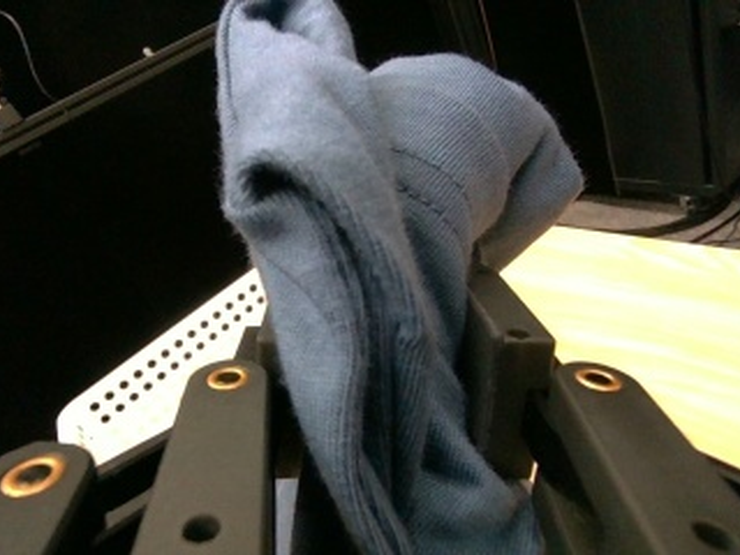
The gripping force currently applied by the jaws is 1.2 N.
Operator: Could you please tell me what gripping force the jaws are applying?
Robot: 1.2 N
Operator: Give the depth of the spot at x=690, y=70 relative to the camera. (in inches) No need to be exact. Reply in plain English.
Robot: 50 inches from the camera.
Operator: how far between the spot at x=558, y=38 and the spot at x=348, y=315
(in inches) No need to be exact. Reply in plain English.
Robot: Close to 58 inches.
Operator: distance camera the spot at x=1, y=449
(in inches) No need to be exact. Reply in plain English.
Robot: The depth is 44 inches.
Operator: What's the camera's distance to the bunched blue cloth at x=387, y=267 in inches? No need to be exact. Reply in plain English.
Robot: It's 3 inches away.
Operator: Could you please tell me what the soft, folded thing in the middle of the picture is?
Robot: A piece of blue cloth
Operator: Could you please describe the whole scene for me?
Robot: A dark gripper is holding a bunched piece of blue fabric up close to the camera. Behind it are a white surface with rows of small holes on the left and a pale yellowish, wood-like surface on the right. The background is mostly dark, with a black box-like object at the upper right.
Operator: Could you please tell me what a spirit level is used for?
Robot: A spirit level is used to check whether a surface is perfectly horizontal or vertical.
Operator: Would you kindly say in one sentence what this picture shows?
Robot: The picture shows a black gripper grasping a crumpled blue cloth, with a light tabletop and a dark background behind it.
